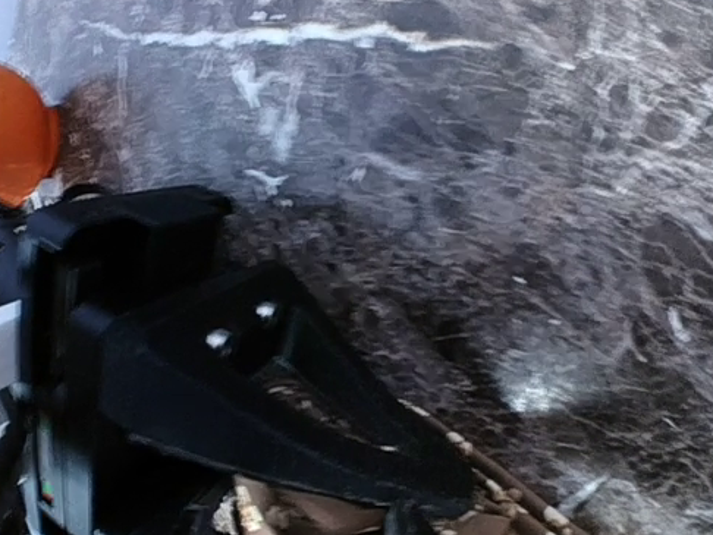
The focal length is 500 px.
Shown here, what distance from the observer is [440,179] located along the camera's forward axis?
115mm

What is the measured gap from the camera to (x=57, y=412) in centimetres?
9.0

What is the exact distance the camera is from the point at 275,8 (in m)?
0.15

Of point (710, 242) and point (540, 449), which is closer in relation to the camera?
point (710, 242)

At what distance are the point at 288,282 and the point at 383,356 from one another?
3.2 cm

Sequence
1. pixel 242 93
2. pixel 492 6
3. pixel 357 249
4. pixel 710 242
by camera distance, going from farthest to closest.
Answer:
pixel 242 93 > pixel 357 249 > pixel 492 6 > pixel 710 242

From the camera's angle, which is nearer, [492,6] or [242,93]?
[492,6]

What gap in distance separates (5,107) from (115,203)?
0.23 m

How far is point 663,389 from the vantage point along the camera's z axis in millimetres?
85

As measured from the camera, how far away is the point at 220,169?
0.557ft

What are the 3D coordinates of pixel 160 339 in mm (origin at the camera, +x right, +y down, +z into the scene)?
(-35, 13, 84)

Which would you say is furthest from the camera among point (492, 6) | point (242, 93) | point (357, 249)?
point (242, 93)

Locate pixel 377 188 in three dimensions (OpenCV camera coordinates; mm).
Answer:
(6, -20, 127)

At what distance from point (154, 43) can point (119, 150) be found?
0.06 meters

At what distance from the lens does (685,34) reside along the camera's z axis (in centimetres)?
7.6

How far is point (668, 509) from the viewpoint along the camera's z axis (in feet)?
0.27

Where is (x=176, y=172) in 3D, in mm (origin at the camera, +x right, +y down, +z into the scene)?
(-71, -38, 189)

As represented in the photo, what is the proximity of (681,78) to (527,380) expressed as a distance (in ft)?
0.23

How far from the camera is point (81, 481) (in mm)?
92

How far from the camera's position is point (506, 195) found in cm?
10.4

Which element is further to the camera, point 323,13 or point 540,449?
point 323,13

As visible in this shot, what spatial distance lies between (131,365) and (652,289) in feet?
0.32

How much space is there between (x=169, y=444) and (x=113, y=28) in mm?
236
